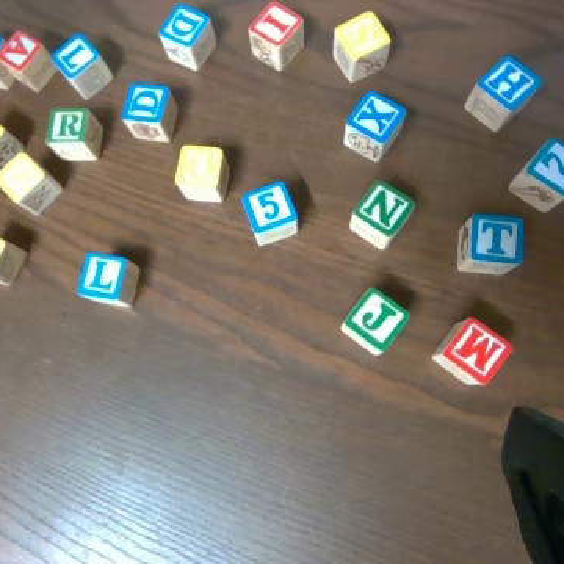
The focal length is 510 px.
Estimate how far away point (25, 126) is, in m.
0.418
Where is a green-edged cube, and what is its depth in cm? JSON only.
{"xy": [383, 212], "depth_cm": 32.7}
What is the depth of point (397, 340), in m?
0.339
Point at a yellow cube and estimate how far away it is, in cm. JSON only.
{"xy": [201, 169], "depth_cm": 35.4}
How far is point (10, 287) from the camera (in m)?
0.390
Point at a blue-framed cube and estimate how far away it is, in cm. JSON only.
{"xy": [376, 119], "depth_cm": 34.1}
